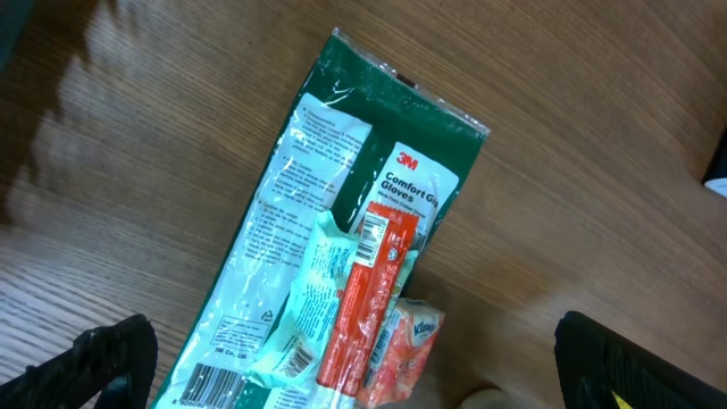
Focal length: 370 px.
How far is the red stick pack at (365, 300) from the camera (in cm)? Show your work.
Real size ≈ 2.7 cm
Opposite edges: (345, 293), (385, 307)
Size in pixels = √((385 − 345)² + (307 − 293)²) = 42 px
Distance = focal length × real size ÷ size in pixels = 370 × 2.7 ÷ 42 = 23.8 cm
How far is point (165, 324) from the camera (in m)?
0.25
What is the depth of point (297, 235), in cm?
25.0
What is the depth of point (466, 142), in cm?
27.8
